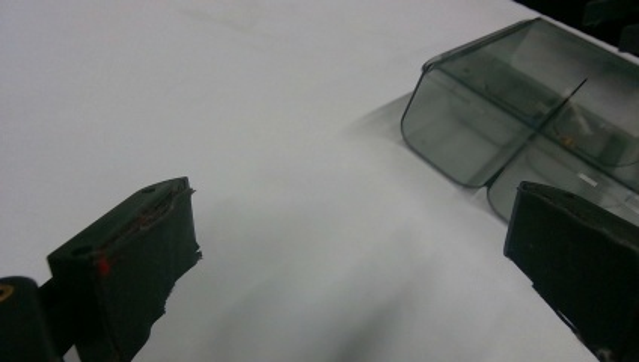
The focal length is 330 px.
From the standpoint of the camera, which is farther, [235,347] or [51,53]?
[51,53]

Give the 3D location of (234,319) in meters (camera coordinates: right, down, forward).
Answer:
(-0.030, 0.049, 0.116)

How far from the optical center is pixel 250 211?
147 millimetres

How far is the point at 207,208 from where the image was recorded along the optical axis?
144 mm

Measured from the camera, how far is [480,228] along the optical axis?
16.8 centimetres

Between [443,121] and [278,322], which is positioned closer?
[278,322]

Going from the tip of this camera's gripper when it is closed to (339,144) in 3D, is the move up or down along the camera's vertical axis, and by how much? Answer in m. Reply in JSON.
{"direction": "up", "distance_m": 0.029}

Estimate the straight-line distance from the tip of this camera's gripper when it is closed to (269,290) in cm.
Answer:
4.7

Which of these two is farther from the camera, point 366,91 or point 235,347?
point 366,91

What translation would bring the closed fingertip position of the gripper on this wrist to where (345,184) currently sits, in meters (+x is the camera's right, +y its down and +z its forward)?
(0.004, -0.006, 0.056)

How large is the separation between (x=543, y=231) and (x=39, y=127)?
205mm

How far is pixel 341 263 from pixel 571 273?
3.29 inches

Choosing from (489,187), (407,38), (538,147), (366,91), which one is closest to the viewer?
(538,147)

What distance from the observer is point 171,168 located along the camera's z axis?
0.15 m

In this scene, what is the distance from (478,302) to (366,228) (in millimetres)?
57

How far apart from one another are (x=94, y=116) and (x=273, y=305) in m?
0.13

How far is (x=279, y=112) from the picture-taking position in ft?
0.65

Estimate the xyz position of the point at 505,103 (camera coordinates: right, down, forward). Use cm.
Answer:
(14.8, -6.2, 25.9)

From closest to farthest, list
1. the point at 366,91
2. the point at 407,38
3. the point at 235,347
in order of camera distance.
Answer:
the point at 235,347, the point at 366,91, the point at 407,38

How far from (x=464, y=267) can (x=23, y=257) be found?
0.18 metres

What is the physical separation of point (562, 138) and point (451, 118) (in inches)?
5.19

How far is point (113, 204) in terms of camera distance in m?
0.14

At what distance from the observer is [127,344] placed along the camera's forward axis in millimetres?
61

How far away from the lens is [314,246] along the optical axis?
142mm

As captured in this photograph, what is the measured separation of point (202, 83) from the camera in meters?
0.20

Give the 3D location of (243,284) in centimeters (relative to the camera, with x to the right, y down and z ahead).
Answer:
(-2.9, 3.9, 12.5)

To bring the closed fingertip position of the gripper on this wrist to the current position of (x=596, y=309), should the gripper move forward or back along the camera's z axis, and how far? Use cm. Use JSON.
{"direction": "back", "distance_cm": 4.7}
